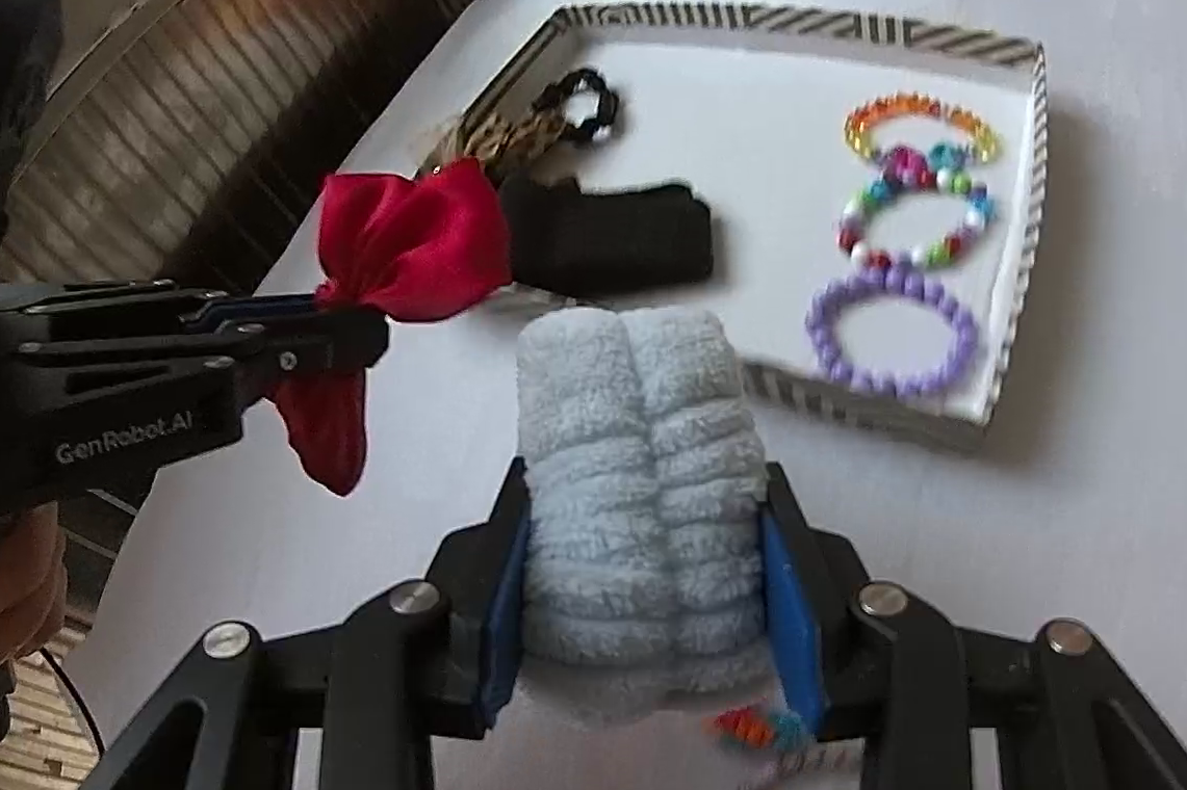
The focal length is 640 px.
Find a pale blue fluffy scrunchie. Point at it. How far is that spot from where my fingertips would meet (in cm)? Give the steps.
Where the fingertips would meet: at (644, 489), depth ≈ 12.9 cm
Pale blue fluffy scrunchie: at (642, 449), depth ≈ 10.7 cm
Forward = object depth - fingertip depth = 10.7 - 12.9 = -2.2 cm
Right of the fingertips ≈ -0.1 cm
Down from the fingertips ≈ -1.3 cm
Straight-line distance = √(forward² + right² + down²) = √((-2.2)² + (-0.1)² + (-1.3)²) = 2.6 cm
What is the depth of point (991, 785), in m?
0.146
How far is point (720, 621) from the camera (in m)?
0.093
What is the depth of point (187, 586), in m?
0.286
